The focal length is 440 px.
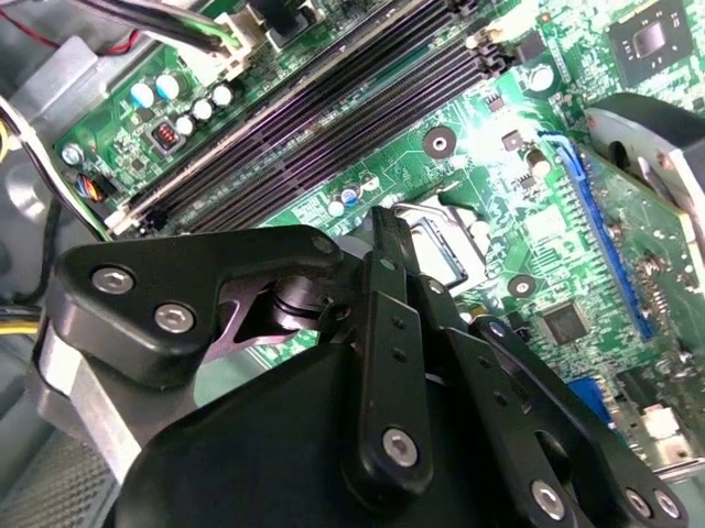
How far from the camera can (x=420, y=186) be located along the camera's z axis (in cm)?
16.9

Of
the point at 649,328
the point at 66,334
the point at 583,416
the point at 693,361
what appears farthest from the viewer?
the point at 649,328

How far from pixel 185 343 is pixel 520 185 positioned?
0.14 metres

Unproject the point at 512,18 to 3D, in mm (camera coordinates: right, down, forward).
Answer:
(45, -69, 122)

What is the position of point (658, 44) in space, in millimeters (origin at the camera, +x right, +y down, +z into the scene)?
(98, -70, 138)

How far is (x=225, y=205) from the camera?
17.3cm

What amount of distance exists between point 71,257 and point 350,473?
58 millimetres

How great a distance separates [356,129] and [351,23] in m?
0.03

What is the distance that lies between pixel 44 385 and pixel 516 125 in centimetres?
15.5

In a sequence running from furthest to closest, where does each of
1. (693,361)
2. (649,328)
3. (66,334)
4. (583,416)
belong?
(649,328)
(693,361)
(583,416)
(66,334)

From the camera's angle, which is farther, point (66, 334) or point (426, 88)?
point (426, 88)

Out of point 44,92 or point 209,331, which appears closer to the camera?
point 209,331

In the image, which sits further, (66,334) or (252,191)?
(252,191)

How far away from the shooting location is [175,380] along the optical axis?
74 mm

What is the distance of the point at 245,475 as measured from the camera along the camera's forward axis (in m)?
0.06

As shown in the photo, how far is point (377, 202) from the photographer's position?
173mm

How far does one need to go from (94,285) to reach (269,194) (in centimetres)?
10.2

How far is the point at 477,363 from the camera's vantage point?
0.10 metres

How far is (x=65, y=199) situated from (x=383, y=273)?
0.14 metres

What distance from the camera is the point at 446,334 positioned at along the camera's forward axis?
0.335 ft

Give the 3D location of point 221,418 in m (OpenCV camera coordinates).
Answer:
(-0.019, 0.023, 0.063)

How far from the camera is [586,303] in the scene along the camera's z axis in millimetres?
193

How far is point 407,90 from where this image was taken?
0.14 meters
